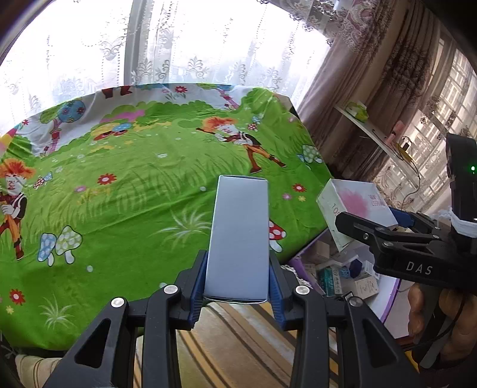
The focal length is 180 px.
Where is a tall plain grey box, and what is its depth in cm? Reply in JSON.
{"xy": [238, 238], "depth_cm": 10.6}
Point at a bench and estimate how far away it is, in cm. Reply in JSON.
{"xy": [134, 178], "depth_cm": 29.8}
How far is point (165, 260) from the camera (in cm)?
23.1
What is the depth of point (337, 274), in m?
0.388
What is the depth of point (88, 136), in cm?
34.3
